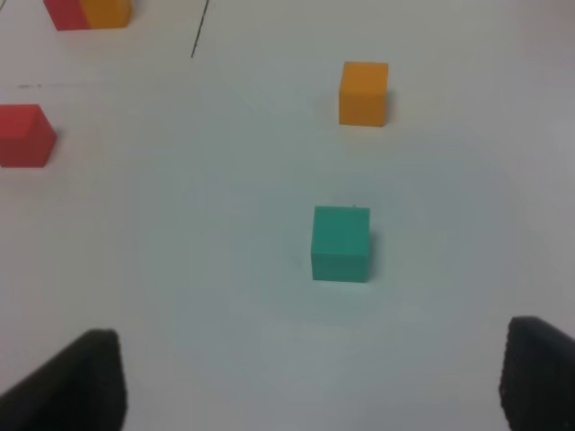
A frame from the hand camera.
- Current distance from fingertips to the green block at pixel (340, 243)? Give it in m.
- 0.270 m
- How far do the fingertips need to slide left or right to match up with the orange block at pixel (364, 92)? Give it in m.
- right by 0.074 m
- What forward advance puts the fingertips level with the orange block at pixel (364, 92)? Give it in m.
- 0.379 m
